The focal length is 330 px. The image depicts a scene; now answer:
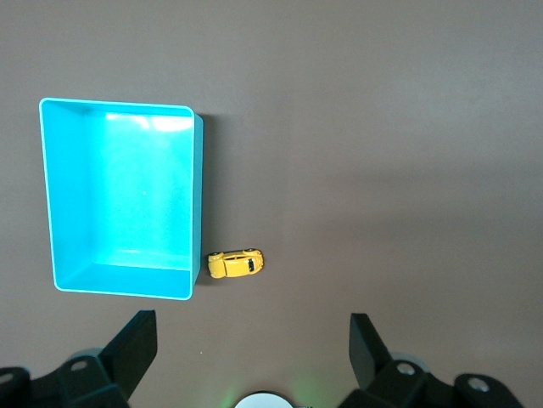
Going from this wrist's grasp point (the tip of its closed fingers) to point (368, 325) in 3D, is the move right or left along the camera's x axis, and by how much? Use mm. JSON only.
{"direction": "right", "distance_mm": 50}

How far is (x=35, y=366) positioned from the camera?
2.334 ft

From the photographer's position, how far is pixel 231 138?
60.7cm

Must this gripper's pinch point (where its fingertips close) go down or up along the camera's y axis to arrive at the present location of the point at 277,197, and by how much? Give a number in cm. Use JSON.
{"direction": "up", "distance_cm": 8.1}

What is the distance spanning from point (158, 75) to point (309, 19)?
28.3 centimetres

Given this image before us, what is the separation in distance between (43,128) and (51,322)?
1.389 feet

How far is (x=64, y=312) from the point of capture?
68.4 centimetres

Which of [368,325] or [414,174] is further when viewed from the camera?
[414,174]

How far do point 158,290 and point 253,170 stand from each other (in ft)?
0.900

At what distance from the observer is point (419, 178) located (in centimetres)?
61.5

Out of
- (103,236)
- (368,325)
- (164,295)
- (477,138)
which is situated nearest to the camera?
(368,325)

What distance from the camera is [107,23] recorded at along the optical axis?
1.869 feet

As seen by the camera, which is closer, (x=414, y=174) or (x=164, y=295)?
(x=164, y=295)

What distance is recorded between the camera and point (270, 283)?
66.4 cm

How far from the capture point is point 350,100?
0.589 metres

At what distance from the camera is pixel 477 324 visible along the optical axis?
67.4 centimetres

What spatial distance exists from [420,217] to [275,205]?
280mm

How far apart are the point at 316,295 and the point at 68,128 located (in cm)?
55.1

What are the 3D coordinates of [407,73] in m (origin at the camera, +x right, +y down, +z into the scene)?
(0.236, -0.237, 0.578)

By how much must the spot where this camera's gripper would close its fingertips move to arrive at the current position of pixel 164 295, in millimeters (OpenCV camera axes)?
(-177, 87, 395)

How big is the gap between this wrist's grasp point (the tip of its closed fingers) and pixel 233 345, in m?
0.582

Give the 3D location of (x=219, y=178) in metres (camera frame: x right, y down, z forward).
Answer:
(-0.104, -0.056, 0.622)

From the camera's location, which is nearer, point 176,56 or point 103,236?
point 176,56

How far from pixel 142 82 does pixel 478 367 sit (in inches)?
34.87

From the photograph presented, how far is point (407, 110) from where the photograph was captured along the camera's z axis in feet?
1.940

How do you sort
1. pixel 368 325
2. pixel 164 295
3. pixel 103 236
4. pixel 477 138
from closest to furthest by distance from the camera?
pixel 368 325, pixel 164 295, pixel 477 138, pixel 103 236

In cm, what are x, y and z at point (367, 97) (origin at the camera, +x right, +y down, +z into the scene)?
(16.8, -19.8, 58.8)
